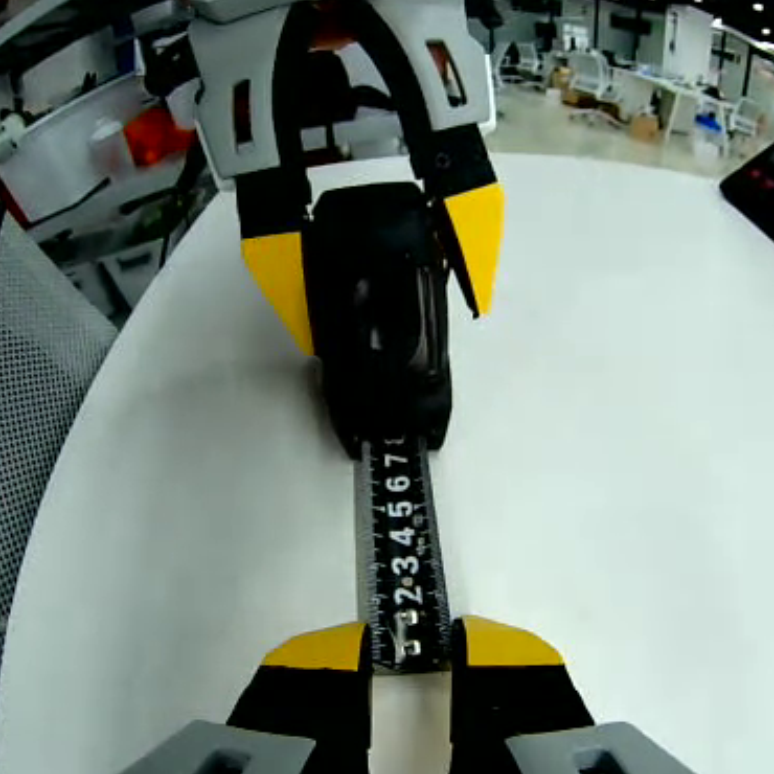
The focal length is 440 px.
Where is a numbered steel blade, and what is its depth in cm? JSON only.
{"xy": [404, 607], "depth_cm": 12.0}
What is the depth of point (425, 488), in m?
0.15
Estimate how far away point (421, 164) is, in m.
0.13
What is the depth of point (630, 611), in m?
0.12
